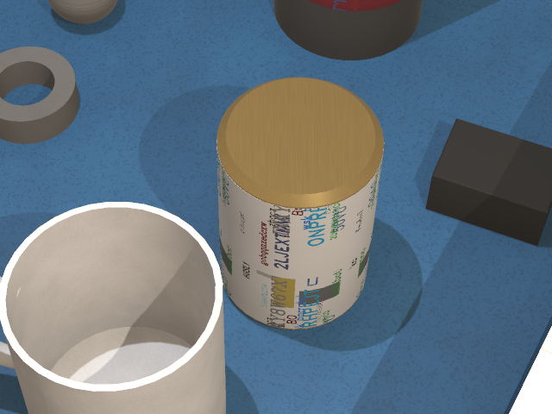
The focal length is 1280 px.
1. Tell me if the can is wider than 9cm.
no
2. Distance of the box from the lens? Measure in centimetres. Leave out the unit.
64.8
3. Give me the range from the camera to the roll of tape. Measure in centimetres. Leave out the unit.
68.5
